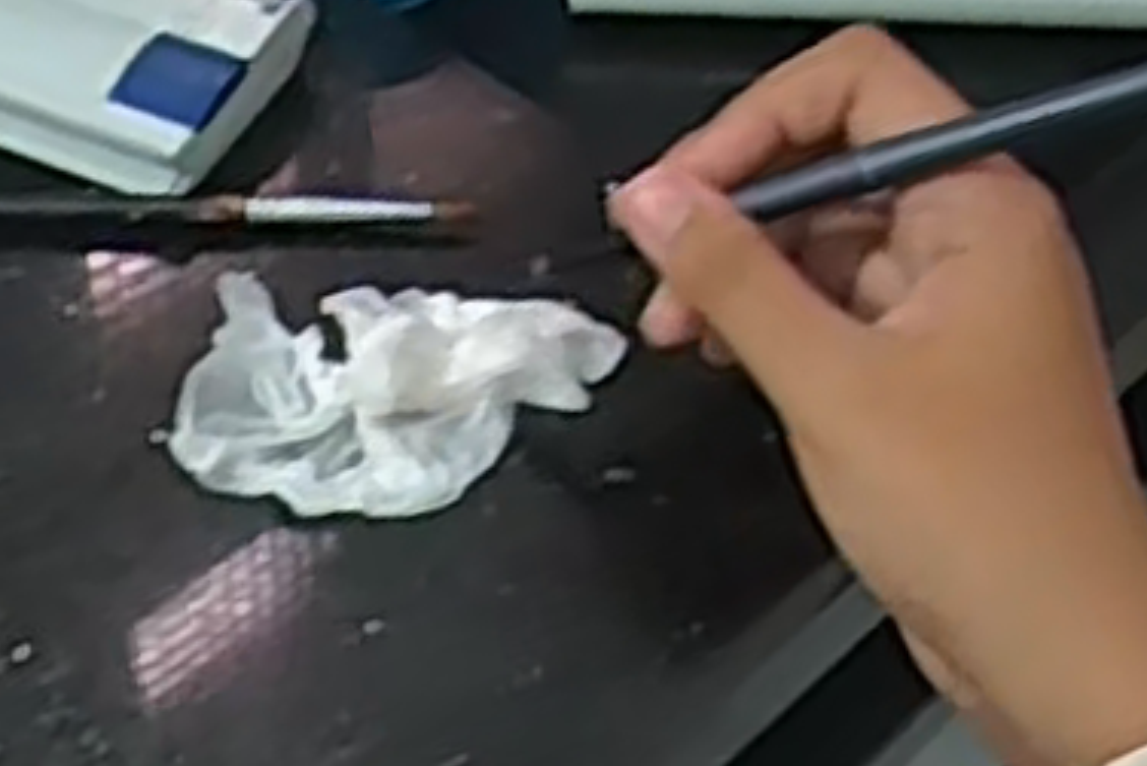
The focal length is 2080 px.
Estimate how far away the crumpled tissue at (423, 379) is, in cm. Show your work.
Edges: (188, 370), (589, 408)
Real size ≈ 7.8 cm
Size in the image = √((589 − 188)² + (408 − 370)²) = 403 px
Depth = focal length × real size ÷ size in the image = 2080 × 7.8 ÷ 403 = 40.3 cm
